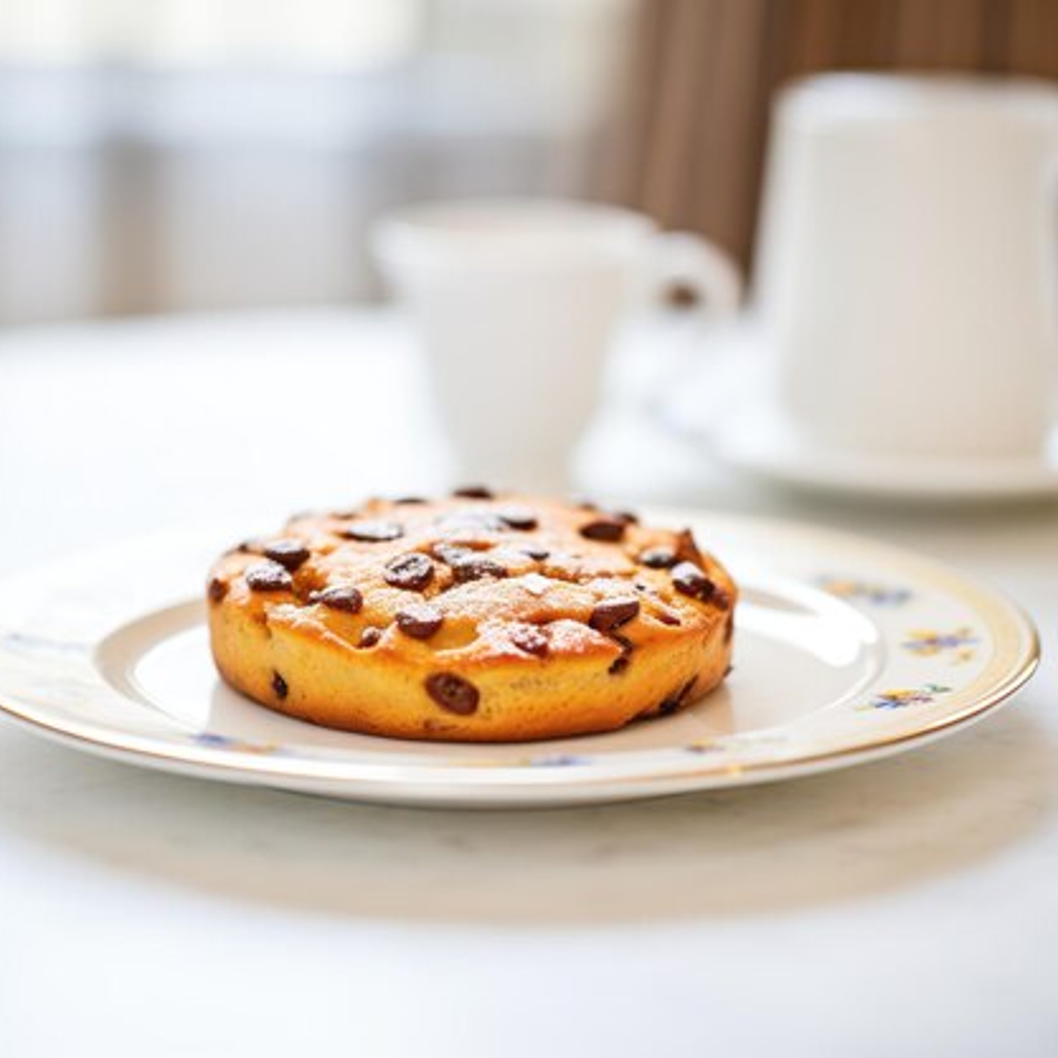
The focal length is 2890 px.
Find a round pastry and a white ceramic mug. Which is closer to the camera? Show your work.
Round pastry: at (473, 620), depth ≈ 56.4 cm
White ceramic mug: at (950, 262), depth ≈ 75.8 cm
Depths: 56.4 < 75.8
Closer to the camera: round pastry
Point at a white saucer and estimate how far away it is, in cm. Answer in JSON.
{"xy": [886, 475], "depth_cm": 73.7}
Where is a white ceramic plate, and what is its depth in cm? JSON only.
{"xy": [770, 719], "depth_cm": 58.0}
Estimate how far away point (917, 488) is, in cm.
73.6
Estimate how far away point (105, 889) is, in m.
0.524
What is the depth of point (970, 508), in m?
0.760
